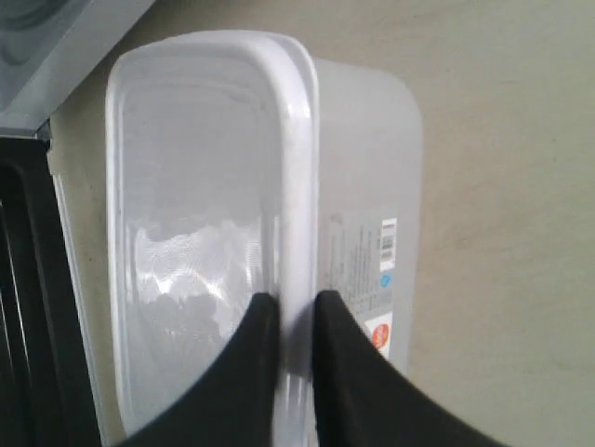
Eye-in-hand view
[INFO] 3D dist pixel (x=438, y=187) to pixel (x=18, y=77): 28.6 cm
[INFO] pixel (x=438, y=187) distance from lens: 19.4 cm
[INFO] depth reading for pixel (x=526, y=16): 17.1 cm
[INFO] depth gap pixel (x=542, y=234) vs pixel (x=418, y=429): 10.7 cm
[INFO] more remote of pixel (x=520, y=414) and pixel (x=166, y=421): pixel (x=520, y=414)
